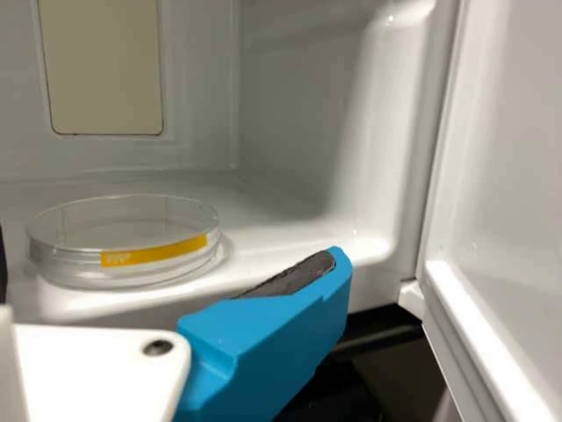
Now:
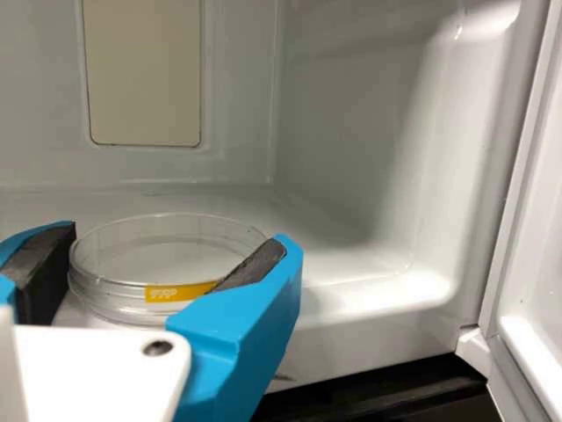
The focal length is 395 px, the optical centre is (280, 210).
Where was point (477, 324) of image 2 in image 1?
[415, 277]
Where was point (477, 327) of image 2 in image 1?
[415, 280]
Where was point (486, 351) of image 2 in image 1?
[422, 298]
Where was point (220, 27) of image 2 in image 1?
[178, 19]
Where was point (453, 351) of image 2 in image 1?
[396, 302]
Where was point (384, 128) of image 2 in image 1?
[332, 109]
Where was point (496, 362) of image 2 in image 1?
[428, 306]
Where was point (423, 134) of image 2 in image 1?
[364, 112]
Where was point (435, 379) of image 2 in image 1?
[380, 326]
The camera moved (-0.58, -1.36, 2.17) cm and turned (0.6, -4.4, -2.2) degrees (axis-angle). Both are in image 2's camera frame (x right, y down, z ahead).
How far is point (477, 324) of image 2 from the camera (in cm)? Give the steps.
In image 1: (415, 277)
Lens distortion: small
With the camera's turn undone = (415, 277) rotated by (-0.6, 4.4, 2.2) degrees = (447, 289)
Disparity in y = 289 − 324 = -35 px
Pixels from centre = 289 − 210 = 79 px
Depth = (focal length × move down − pixels from centre × move ahead) ÷ disparity = (395 × (-1.36) − 79 × 2.17) ÷ (-35) = (-537.2 − 171.43) ÷ (-35) = -708.63 ÷ (-35) = 20.2 cm
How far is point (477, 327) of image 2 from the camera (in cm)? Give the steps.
In image 1: (415, 280)
Lens distortion: small
With the camera's turn undone = (415, 280) rotated by (-0.6, 4.4, 2.2) degrees = (447, 292)
Disparity in y = 292 − 327 = -35 px
Pixels from centre = 292 − 210 = 82 px
Depth = (focal length × move down − pixels from centre × move ahead) ÷ disparity = (395 × (-1.36) − 82 × 2.17) ÷ (-35) = (-537.2 − 177.94) ÷ (-35) = -715.14 ÷ (-35) = 20.4 cm
